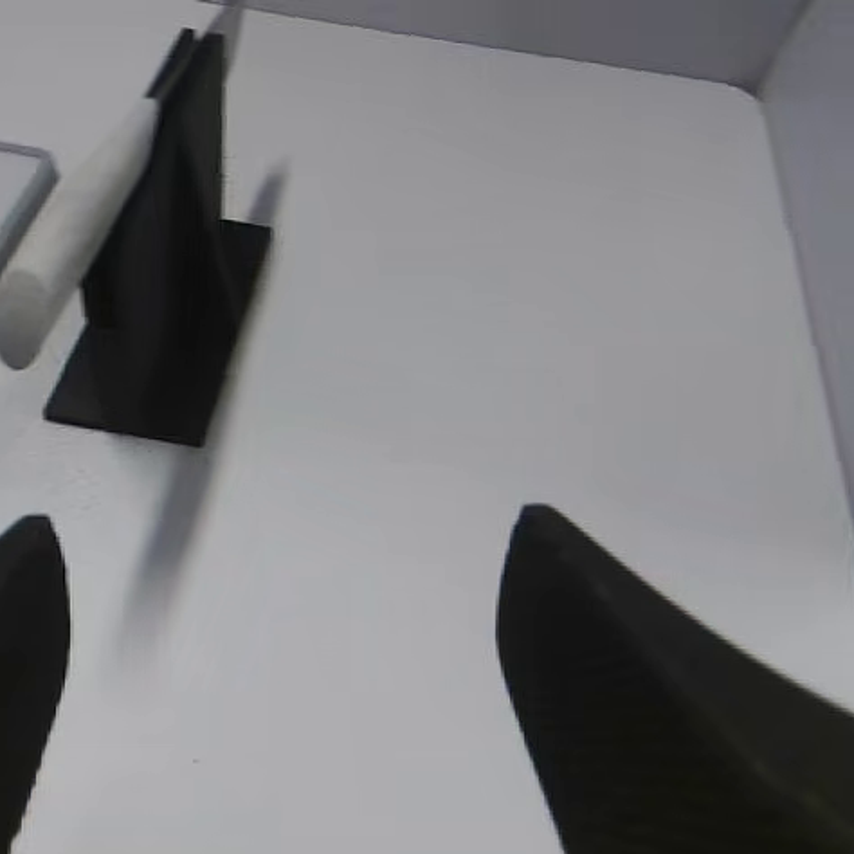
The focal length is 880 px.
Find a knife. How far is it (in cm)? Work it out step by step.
Pixel: (71, 224)
Edges: (43, 208), (102, 243)
Size in pixels = √((102 - 43)² + (243 - 208)²) = 69 px
Physical size ≈ 2.2 cm
Distance = focal length × physical size / size in pixels = 880 × 2.2 / 69 = 28.1 cm
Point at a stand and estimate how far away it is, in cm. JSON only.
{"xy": [161, 290], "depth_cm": 40.0}
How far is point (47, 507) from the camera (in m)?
0.394
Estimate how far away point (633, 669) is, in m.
0.082
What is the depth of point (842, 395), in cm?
45.3
